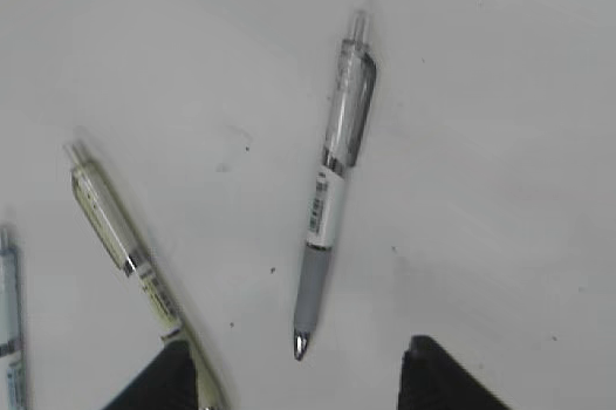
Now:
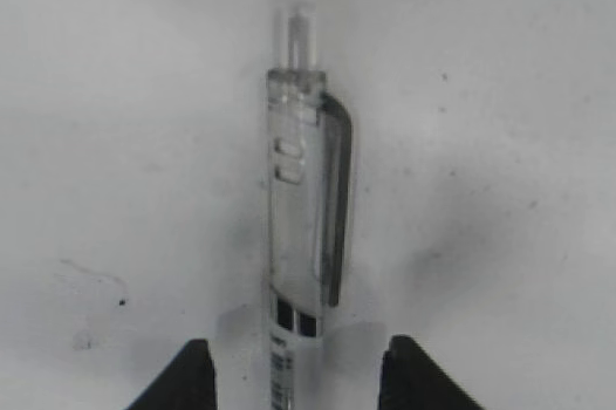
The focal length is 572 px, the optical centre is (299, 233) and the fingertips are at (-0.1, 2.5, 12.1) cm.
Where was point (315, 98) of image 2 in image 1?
[362, 54]
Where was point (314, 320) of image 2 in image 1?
[342, 168]
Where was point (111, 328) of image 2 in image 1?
[238, 162]
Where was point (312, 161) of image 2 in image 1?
[355, 83]
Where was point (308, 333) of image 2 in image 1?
[339, 173]
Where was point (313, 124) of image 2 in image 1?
[359, 66]
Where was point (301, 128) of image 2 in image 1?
[354, 67]
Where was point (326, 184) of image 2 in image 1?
[360, 99]
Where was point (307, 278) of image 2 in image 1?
[343, 144]
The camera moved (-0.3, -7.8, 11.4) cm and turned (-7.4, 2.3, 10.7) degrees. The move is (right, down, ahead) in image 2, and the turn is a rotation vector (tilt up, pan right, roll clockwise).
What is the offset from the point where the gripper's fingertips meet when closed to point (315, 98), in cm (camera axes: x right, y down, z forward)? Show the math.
Same point in image 1: (362, 54)
Lens distortion: small
Corrected for the turn = (362, 54) rotated by (7.4, -2.3, -10.7) degrees = (299, -37)
Disparity in y = -37 - 98 = -135 px
Pixels from centre = -37 - 233 = -270 px
Depth = (focal length × move down - pixels from centre × move ahead) / disparity = (572 × (-7.8) - (-270) × 11.4) / (-135) = (-4461.6 - (-3078)) / (-135) = -1383.6 / (-135) = 10.2 cm
Right of the camera = (x - centre x) × depth / focal length = (315 - 299) × 10.2 / 572 = 0.3 cm
Down from the camera = (y - centre y) × depth / focal length = (98 - 233) × 10.2 / 572 = -2.4 cm
From the fingertips = (right, down, depth) - fingertips = (0.3, -2.4, 10.2) - (-0.1, 2.5, 12.1) = (0.4, -4.9, -1.9) cm
Is that point where the fingertips would close? no
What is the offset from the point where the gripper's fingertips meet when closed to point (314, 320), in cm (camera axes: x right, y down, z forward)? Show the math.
Same point in image 1: (342, 168)
Lens distortion: small
Corrected for the turn = (342, 168) rotated by (7.4, -2.3, -10.7) degrees = (300, 87)
Disparity in y = 87 - 320 = -233 px
Pixels from centre = 87 - 233 = -146 px
Depth = (focal length × move down - pixels from centre × move ahead) / disparity = (572 × (-7.8) - (-146) × 11.4) / (-233) = (-4461.6 - (-1664.4)) / (-233) = -2797.2 / (-233) = 12.0 cm
Right of the camera = (x - centre x) × depth / focal length = (314 - 299) × 12.0 / 572 = 0.3 cm
Down from the camera = (y - centre y) × depth / focal length = (320 - 233) × 12.0 / 572 = 1.8 cm
From the fingertips = (right, down, depth) - fingertips = (0.3, 1.8, 12.0) - (-0.1, 2.5, 12.1) = (0.4, -0.7, -0.1) cm
Is that point where the fingertips would close? yes
